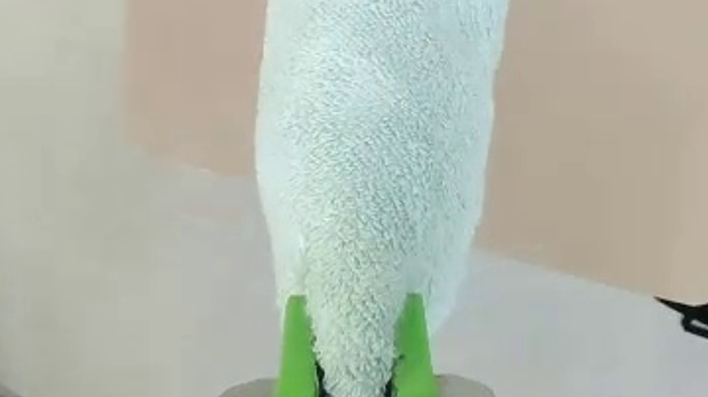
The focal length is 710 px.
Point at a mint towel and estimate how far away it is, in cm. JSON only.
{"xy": [388, 28], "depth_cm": 16.3}
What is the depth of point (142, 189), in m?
1.75
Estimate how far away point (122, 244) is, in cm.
183.9
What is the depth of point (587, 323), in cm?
160.1
